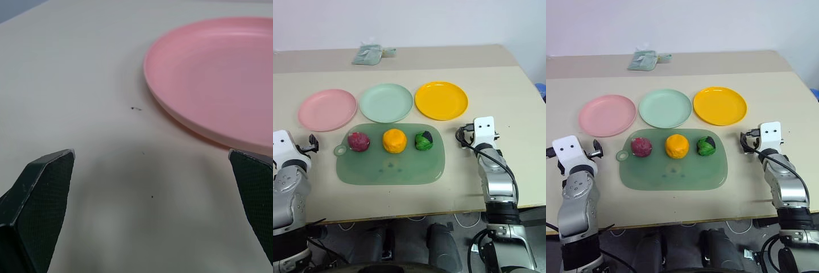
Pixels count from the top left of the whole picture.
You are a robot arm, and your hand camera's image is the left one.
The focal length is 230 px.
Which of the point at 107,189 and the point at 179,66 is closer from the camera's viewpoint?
the point at 107,189

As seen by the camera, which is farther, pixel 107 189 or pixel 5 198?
pixel 107 189

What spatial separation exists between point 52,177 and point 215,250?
0.07 m

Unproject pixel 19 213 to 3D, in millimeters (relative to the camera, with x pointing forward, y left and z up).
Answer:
(58, 31, -20)

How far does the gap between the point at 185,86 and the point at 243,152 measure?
0.12m

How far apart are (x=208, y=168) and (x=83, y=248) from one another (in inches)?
3.35

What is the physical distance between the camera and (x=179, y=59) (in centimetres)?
22.9

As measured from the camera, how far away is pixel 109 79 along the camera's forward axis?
0.712ft

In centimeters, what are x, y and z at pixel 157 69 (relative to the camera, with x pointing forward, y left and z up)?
(20.9, -1.9, 6.2)

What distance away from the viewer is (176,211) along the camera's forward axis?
4.75 inches

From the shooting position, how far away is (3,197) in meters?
0.06

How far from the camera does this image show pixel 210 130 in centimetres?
14.4

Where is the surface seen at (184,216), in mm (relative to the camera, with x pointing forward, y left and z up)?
(117, -25, -42)

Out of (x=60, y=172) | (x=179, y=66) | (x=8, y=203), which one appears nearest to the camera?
(x=8, y=203)

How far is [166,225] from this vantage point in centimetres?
11.6

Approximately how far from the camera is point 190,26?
243 mm

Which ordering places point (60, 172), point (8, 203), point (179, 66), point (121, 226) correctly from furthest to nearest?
point (179, 66), point (121, 226), point (60, 172), point (8, 203)

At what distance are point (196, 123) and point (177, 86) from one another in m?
0.06

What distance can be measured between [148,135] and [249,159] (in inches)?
3.35

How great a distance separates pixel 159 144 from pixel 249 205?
3.08 inches

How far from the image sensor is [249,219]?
0.287 feet

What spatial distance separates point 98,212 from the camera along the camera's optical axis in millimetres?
124

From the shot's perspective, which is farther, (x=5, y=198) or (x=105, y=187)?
(x=105, y=187)
